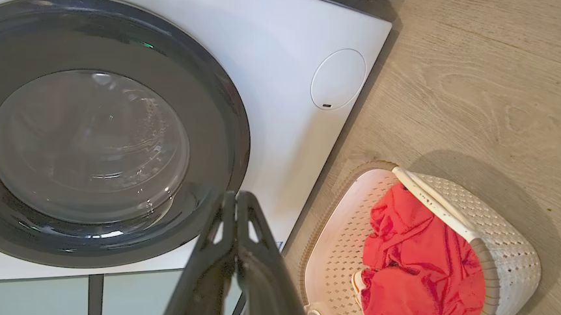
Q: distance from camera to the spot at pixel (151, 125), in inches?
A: 20.1
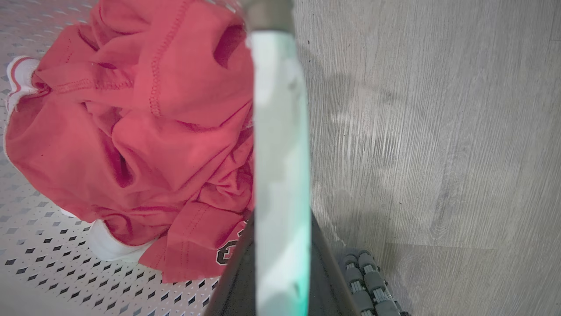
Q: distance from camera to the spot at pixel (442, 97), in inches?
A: 11.9
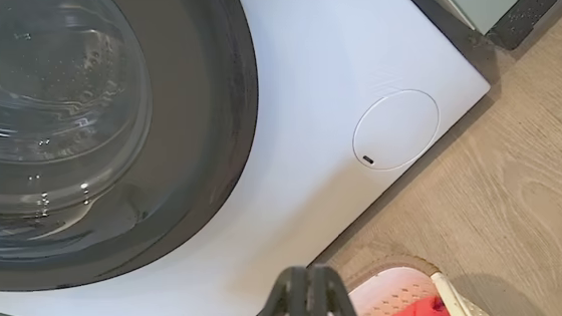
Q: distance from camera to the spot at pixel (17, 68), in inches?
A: 19.1
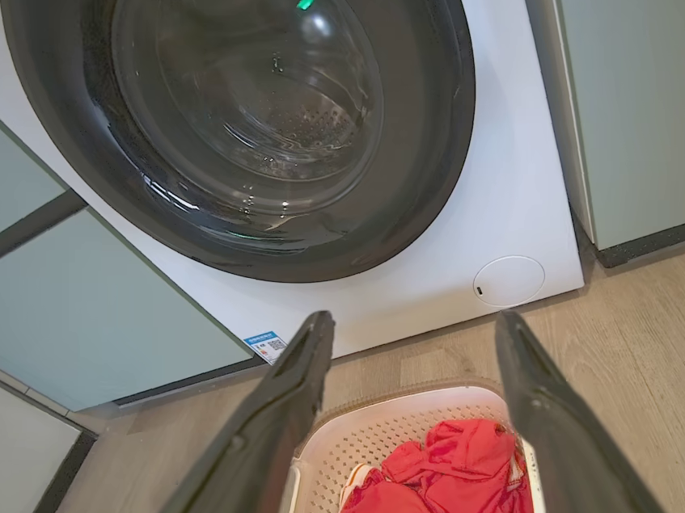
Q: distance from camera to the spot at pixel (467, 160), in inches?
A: 19.2
